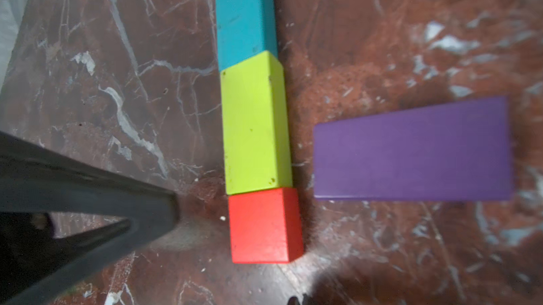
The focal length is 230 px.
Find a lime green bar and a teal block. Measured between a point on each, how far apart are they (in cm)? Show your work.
Lime green bar: at (254, 95), depth ≈ 10.5 cm
Teal block: at (245, 13), depth ≈ 11.1 cm
Difference in the image plane ≈ 4.0 cm
Depth difference = 11.1 - 10.5 = 0.6 cm
Straight-line distance = √(difference in the image plane² + depth difference²) = √(4.0² + 0.6²) = 4.0 cm
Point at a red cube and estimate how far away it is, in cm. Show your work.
Location: (263, 212)
Edge pixels: (230, 229), (300, 224)
Size in pixels = √((300 - 230)² + (229 - 224)²) = 70 px
Actual size ≈ 3.3 cm
Distance from the camera = focal length × actual size / size in pixels = 230 × 3.3 / 70 = 10.8 cm
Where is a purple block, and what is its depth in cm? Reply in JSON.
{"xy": [432, 153], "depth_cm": 7.3}
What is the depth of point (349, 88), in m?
0.101
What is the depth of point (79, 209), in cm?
8.1
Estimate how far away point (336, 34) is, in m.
0.105
